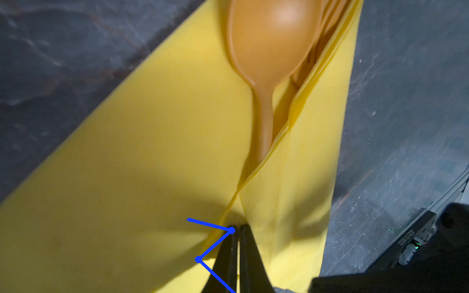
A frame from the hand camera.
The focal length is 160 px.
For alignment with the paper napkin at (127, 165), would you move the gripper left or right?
For alignment with the paper napkin at (127, 165), the direction of travel is left.
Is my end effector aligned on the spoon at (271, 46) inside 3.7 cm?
nope
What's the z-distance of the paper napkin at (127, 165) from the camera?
The paper napkin at (127, 165) lies at roughly 6 cm from the camera.
